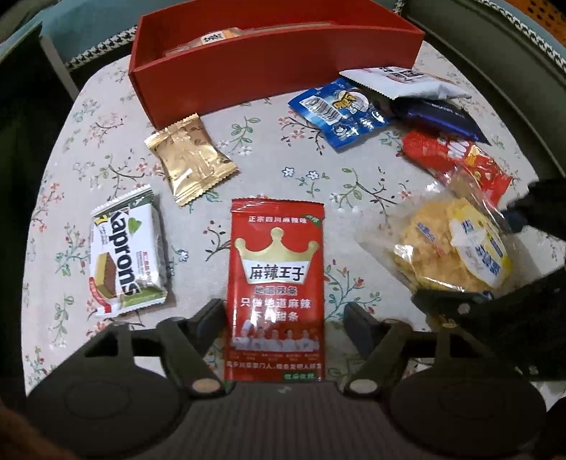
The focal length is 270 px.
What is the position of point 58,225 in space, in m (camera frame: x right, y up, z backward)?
(-0.206, 0.008, -0.181)

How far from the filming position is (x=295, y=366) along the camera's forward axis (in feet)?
0.45

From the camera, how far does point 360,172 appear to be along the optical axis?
199mm

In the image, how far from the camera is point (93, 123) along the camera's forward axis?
9.17 inches

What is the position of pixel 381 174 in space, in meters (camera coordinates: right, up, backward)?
(0.078, 0.045, -0.199)

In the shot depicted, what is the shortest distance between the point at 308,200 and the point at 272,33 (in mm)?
138

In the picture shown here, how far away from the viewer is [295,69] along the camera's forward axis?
21.2cm

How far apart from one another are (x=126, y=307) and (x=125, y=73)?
0.32 m

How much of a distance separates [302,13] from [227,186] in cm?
31.9

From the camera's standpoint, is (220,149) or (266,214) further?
(220,149)

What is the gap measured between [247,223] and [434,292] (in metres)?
0.12

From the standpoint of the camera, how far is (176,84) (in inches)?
7.11

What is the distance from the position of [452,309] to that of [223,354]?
0.442ft

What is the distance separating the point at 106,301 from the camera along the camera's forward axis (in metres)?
0.15

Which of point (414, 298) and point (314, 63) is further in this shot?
point (314, 63)

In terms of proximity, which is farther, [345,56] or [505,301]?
[345,56]

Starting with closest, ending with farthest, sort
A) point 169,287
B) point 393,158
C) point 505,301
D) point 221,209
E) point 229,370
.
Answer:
1. point 505,301
2. point 229,370
3. point 169,287
4. point 221,209
5. point 393,158

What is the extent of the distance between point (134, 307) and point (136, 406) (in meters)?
0.12

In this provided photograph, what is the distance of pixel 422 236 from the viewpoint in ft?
0.50

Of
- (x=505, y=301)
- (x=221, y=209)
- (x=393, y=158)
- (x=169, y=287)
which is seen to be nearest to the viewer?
(x=505, y=301)

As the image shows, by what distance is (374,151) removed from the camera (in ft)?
0.69

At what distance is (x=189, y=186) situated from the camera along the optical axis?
0.19 metres

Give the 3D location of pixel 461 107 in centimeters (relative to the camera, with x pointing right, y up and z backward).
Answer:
(21.5, 15.2, -24.8)
